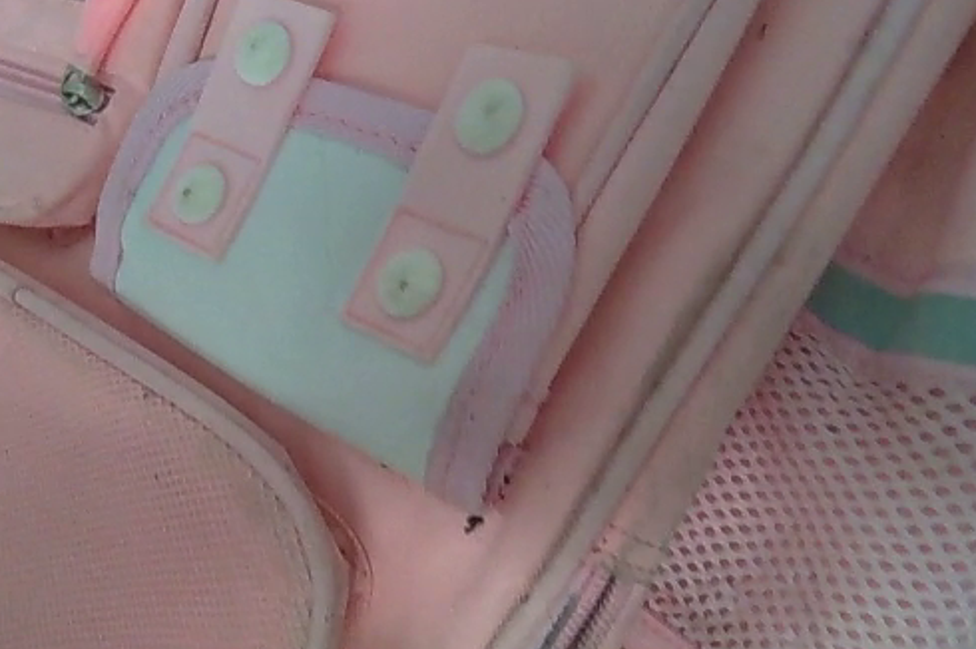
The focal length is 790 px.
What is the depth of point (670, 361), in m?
0.14
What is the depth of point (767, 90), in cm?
13.0
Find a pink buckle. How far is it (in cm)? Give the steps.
Position in the image: (273, 44)
Edge pixels: (187, 245), (292, 2)
Size in the image = √((292 − 187)² + (245 − 2)²) = 265 px
True size ≈ 5.7 cm
Distance from the camera = focal length × true size ÷ size in the image = 790 × 5.7 ÷ 265 = 17.0 cm
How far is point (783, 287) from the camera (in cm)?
13.1
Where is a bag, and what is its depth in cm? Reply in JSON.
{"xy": [309, 383], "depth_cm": 15.5}
